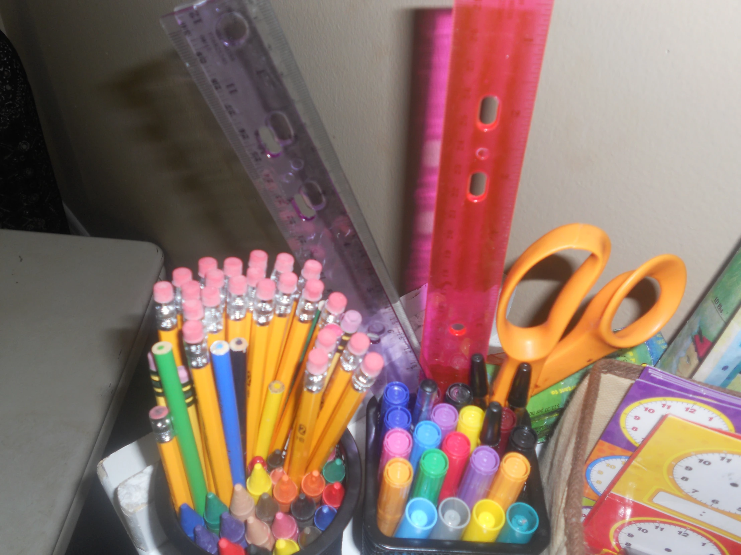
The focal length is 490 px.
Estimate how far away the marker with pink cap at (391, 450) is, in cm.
30.8
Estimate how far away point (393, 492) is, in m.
0.296
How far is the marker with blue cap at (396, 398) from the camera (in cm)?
34.7
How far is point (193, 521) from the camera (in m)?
0.317
